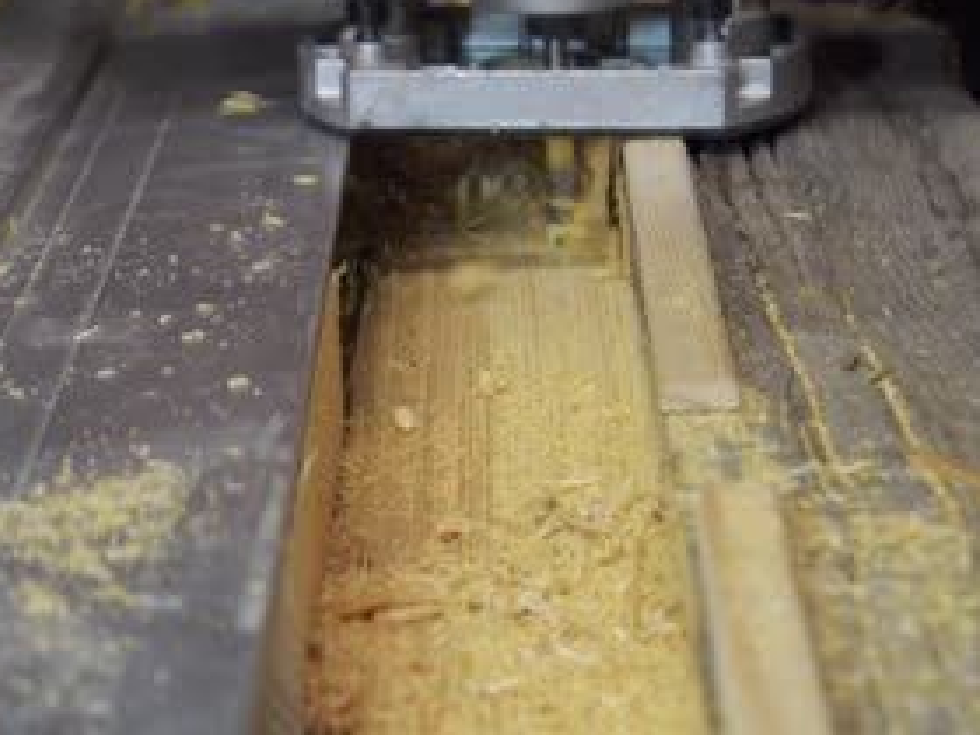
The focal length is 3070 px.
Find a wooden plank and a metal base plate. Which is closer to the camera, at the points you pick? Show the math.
Wooden plank: pixel (677, 281), depth ~ 86.0 cm
Metal base plate: pixel (558, 96), depth ~ 95.5 cm
Depths: 86.0 < 95.5
Closer: wooden plank
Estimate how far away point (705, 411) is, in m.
0.797
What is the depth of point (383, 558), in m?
0.791
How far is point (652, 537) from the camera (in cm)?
78.9
